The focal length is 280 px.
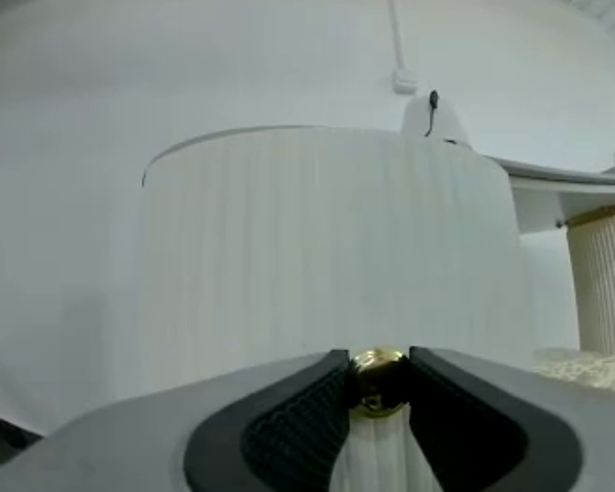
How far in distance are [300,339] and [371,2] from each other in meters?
1.458

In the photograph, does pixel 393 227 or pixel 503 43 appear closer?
pixel 393 227

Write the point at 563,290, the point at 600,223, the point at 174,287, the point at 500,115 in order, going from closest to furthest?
the point at 174,287 → the point at 600,223 → the point at 563,290 → the point at 500,115

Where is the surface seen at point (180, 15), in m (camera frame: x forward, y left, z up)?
(0.979, 0.599, 0.935)

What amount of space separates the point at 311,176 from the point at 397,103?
37.92 inches

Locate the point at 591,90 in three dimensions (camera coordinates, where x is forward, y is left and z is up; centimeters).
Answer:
(94.1, -158.8, 88.9)

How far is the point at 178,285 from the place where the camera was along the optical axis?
0.484 ft

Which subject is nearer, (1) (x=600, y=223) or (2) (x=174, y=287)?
(2) (x=174, y=287)

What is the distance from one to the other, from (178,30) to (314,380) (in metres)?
1.368

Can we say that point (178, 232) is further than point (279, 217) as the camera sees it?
Yes

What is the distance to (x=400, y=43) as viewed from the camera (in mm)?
951

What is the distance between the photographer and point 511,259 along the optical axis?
0.134m

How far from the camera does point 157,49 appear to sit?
94.7cm

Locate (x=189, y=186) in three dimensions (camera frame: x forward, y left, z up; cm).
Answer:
(14.9, 6.3, 3.0)

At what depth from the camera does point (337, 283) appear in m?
0.122

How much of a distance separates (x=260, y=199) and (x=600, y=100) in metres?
2.033

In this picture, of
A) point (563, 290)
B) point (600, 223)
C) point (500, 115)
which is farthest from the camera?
point (500, 115)

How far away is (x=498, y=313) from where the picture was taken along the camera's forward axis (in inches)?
5.04

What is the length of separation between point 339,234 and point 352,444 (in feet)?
0.320

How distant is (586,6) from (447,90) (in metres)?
2.054

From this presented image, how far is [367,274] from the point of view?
121 millimetres

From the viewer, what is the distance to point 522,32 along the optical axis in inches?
39.16

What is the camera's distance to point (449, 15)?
0.991m
